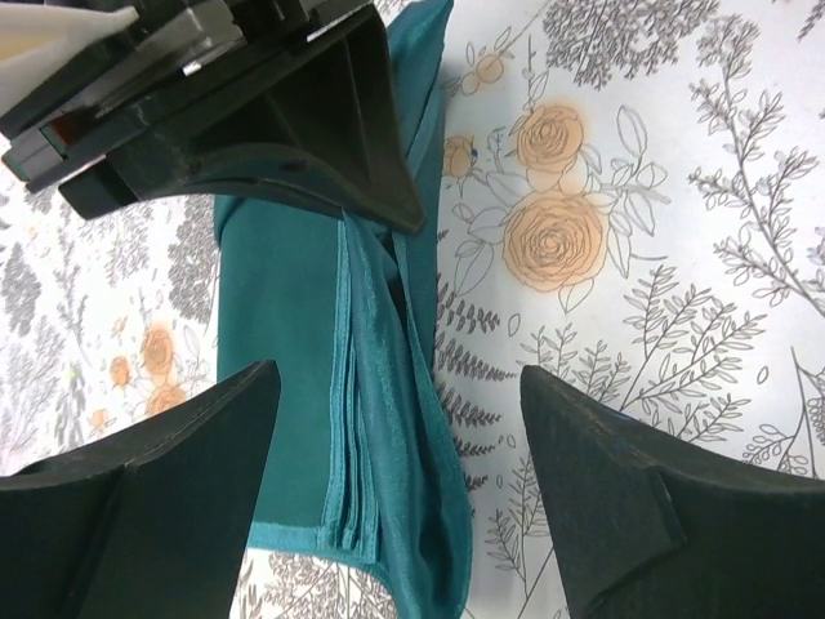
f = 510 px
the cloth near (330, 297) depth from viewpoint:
9.4 in
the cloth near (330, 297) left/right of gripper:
Left
